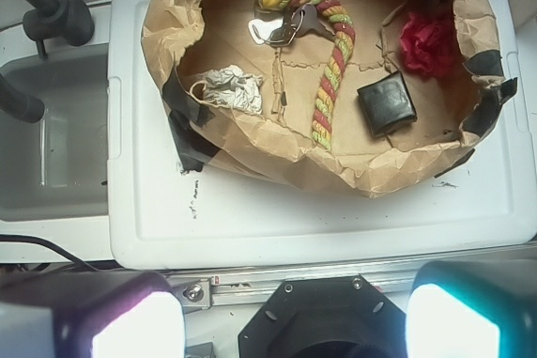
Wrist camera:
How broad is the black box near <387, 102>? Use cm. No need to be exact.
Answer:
It measures about 4 cm.
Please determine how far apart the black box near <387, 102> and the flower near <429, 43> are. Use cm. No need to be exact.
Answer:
~6 cm
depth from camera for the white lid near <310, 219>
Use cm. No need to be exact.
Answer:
Somewhere near 28 cm.
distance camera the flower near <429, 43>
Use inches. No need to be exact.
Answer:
I'd say 10 in.
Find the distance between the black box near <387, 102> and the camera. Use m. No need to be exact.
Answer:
I'd say 0.26 m.
